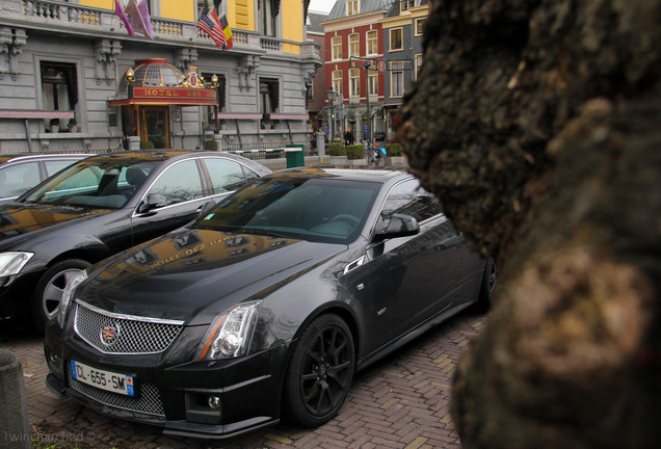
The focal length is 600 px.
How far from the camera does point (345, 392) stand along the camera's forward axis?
4.09 metres

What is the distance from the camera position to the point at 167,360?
3.41 m

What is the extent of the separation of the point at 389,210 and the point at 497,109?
139 inches

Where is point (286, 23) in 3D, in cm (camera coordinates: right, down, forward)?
(-258, -1173, 3488)

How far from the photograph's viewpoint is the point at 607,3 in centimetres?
97

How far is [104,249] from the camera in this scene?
593 centimetres

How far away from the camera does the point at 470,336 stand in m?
5.68

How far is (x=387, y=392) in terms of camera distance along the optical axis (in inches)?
176

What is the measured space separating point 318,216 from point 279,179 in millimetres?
920

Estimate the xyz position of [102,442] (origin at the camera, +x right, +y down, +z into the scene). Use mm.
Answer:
(-1422, 1357, 3729)

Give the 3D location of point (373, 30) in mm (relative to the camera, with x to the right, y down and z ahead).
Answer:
(4115, -18491, 57062)

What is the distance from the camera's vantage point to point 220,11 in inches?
1219

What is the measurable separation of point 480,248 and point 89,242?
199 inches

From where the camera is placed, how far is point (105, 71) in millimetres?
25703

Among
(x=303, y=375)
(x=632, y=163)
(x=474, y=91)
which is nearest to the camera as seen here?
(x=632, y=163)

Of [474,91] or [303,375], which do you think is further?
[303,375]

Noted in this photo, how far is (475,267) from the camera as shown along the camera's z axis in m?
5.77

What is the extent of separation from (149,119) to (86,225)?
23.3 metres

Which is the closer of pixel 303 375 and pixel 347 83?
pixel 303 375

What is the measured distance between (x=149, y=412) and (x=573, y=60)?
319 cm

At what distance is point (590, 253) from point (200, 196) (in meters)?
6.63

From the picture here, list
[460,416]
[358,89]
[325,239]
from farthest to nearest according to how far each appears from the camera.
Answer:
[358,89]
[325,239]
[460,416]

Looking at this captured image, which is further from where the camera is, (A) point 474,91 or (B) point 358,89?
(B) point 358,89
